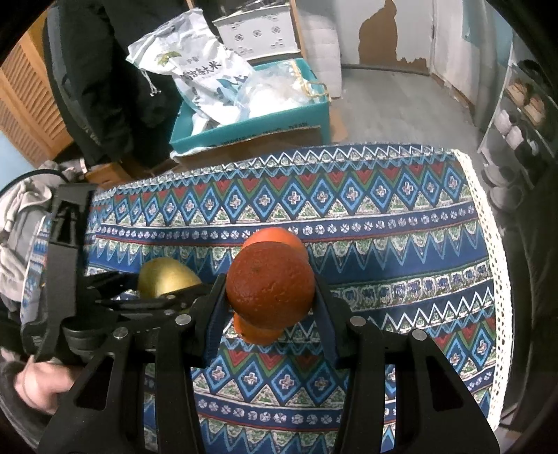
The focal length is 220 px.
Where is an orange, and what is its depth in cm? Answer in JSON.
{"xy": [270, 284], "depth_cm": 8.9}
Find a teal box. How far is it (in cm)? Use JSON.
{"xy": [314, 114], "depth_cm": 38.2}
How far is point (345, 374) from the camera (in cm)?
16.2
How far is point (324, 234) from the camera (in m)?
0.236
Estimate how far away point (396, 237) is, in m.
0.211
